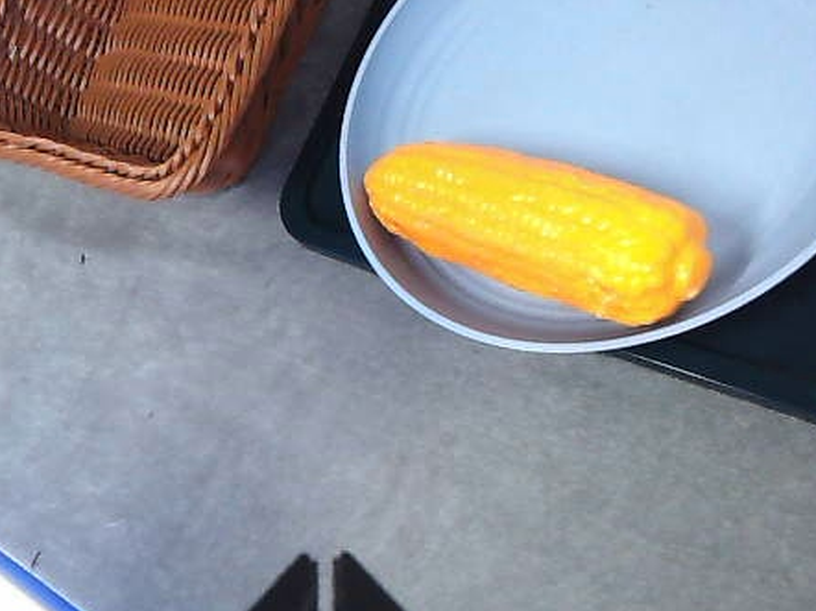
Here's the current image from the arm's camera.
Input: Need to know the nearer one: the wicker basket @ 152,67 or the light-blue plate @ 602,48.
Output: The light-blue plate
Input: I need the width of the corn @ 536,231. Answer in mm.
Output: Around 45 millimeters
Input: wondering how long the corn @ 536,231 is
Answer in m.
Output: Around 0.134 meters
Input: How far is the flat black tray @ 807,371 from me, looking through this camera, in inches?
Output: Around 10.6 inches
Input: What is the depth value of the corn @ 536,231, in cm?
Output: Around 28.2 centimeters
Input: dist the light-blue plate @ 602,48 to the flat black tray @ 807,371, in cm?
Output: Around 15.2 centimeters
